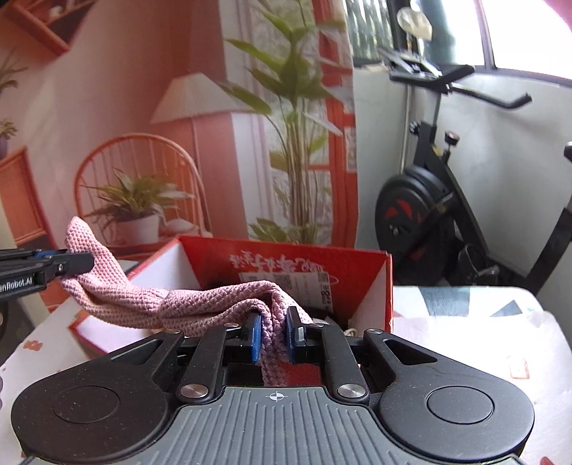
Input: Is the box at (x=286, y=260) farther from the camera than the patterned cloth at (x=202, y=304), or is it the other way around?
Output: the box
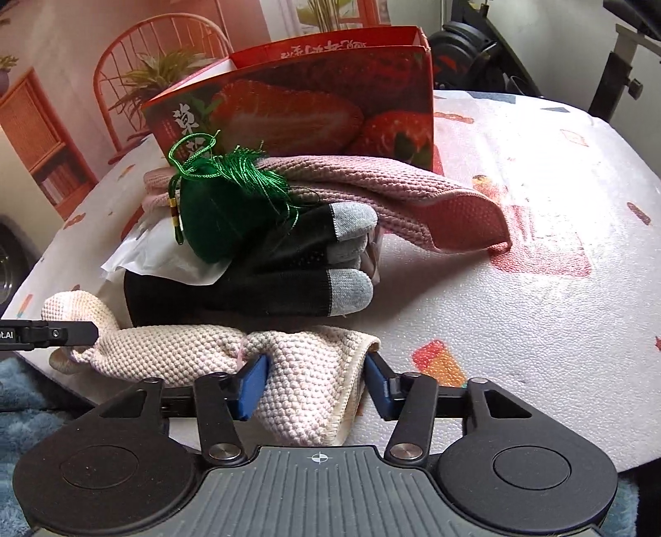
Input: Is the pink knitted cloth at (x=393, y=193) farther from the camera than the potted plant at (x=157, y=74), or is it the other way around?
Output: the potted plant
